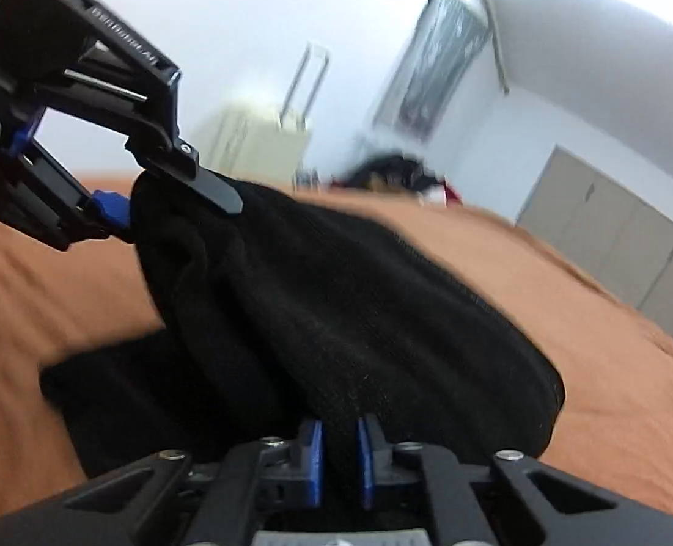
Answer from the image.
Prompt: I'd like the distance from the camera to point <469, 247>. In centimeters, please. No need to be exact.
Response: Approximately 88 centimeters.

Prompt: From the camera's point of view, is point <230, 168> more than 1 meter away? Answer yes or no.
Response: yes

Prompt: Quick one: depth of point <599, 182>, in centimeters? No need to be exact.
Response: The depth is 312 centimeters.

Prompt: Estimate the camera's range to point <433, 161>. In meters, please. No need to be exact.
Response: Around 3.31 meters.

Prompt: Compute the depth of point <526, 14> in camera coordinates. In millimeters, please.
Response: Maybe 2539 millimeters.

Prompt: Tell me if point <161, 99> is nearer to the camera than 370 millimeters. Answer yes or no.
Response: yes

